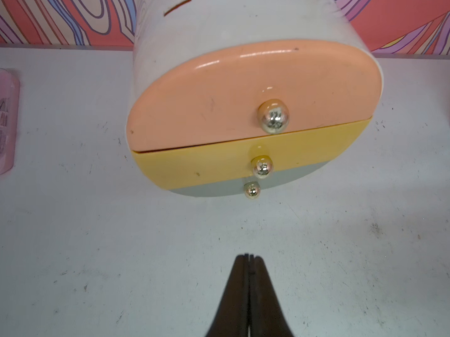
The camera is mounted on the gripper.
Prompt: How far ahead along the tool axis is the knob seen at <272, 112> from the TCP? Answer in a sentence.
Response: For the fingertips to be even with the knob seen at <272, 112>, the arm must advance 7.1 cm.

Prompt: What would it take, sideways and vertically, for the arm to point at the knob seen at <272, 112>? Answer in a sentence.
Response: Centering the claw on the knob seen at <272, 112> means moving it 1.6 cm right and 4.5 cm up.

